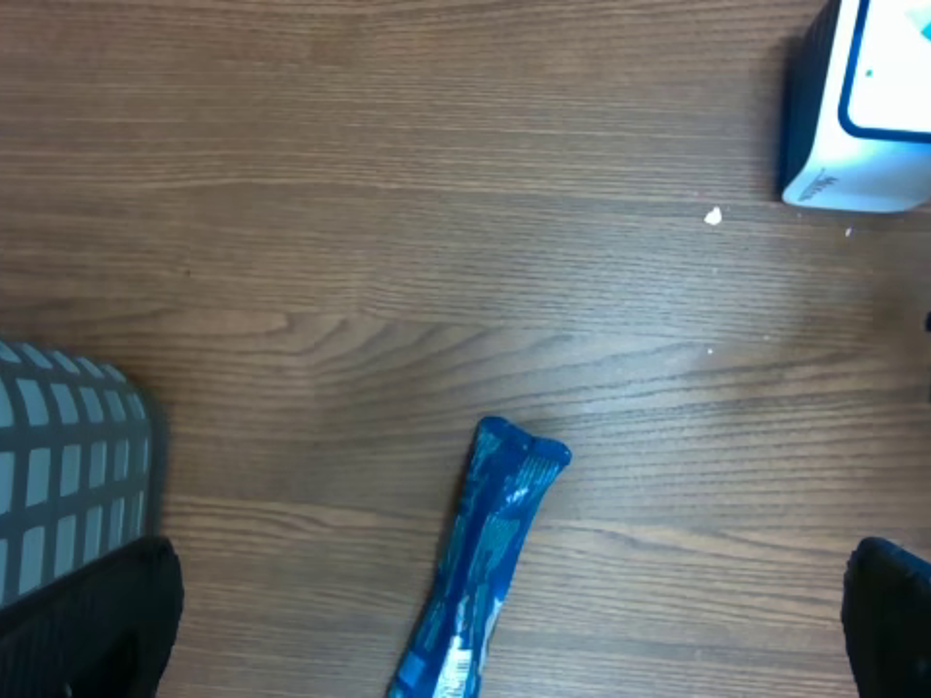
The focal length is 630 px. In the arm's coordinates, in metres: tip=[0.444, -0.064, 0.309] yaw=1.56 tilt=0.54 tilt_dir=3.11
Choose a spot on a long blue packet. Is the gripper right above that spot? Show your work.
Long blue packet: at (520, 462)
Where the gripper would land: (495, 448)
Error right in the picture ≈ 0.016 m
Error up in the picture ≈ -0.008 m
Picture right, in the arm's axes = (cos(yaw), sin(yaw)) = (cos(1.56), sin(1.56)) = (0.011, 1.000)
Picture up, in the arm's axes = (-sin(yaw), cos(yaw)) = (-1.000, 0.011)
Move = error right × picture right + error up × picture up = 0.016 × (0.011, 1.000) + (-0.008) × (-1.000, 0.011) = (0.008, 0.016) m
Goal = tip + move = (0.444, -0.064) + (0.008, 0.016) = (0.452, -0.048) m
Distance to move = √(0.008² + 0.016²) = 0.018 m
Lined up (within 0.02 m)? 0.018 < 0.02, so yes
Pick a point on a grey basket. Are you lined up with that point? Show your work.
Grey basket: at (20, 427)
Where the gripper would land: (495, 448)
Error right in the picture ≈ -0.195 m
Error up in the picture ≈ 0.014 m
Picture right, in the arm's axes = (cos(yaw), sin(yaw)) = (cos(1.56), sin(1.56)) = (0.011, 1.000)
Picture up, in the arm's axes = (-sin(yaw), cos(yaw)) = (-1.000, 0.011)
Move = error right × picture right + error up × picture up = -0.195 × (0.011, 1.000) + 0.014 × (-1.000, 0.011) = (-0.016, -0.195) m
Goal = tip + move = (0.444, -0.064) + (-0.016, -0.195) = (0.428, -0.259) m
Distance to move = √((-0.016)² + (-0.195)²) = 0.196 m
Lined up (within 0.02 m)? 0.196 ≥ 0.02, so no
